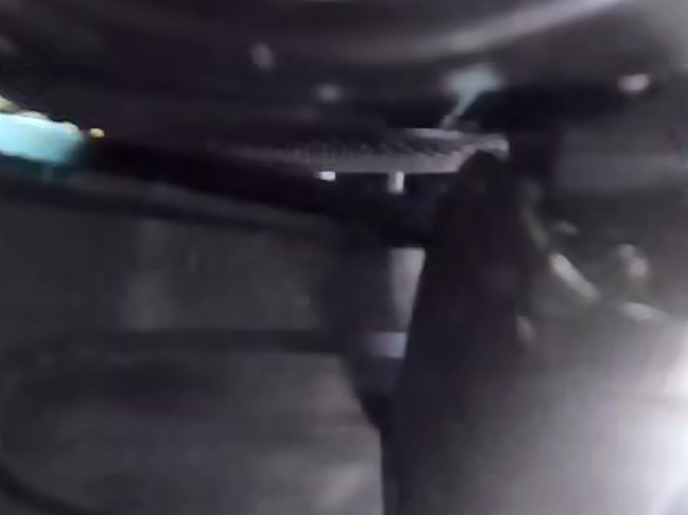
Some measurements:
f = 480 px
1. Depth of the surface at column 683, row 40 from the viewer?
(A) 0.14 metres (B) 0.08 metres (C) 0.05 metres (D) 0.25 metres
C
2. Using depth, how far is the surface at column 443, row 206 from the surface at column 151, row 360?
(A) 0.10 metres (B) 0.06 metres
B
3. Next, the distance between the surface at column 624, row 182 and the surface at column 530, row 223.
0.01 metres
